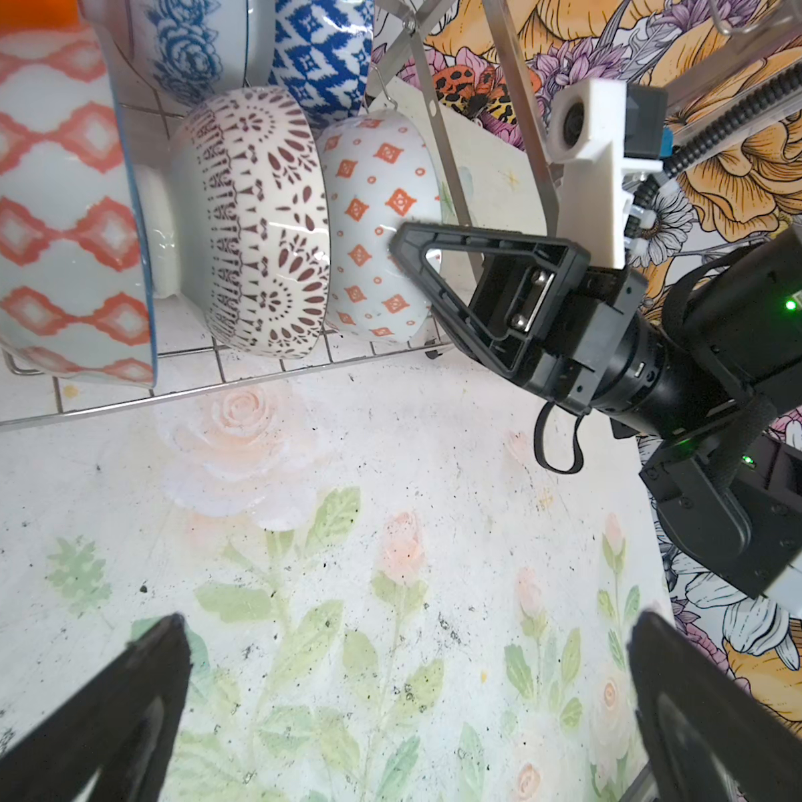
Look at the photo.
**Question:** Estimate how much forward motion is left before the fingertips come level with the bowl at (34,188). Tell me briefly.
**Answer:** Close to 7 cm.

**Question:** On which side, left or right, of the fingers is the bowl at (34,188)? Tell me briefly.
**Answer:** I'm going with left.

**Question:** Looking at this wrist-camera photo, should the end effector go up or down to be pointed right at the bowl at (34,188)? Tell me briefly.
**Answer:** Up, as the camera sees it.

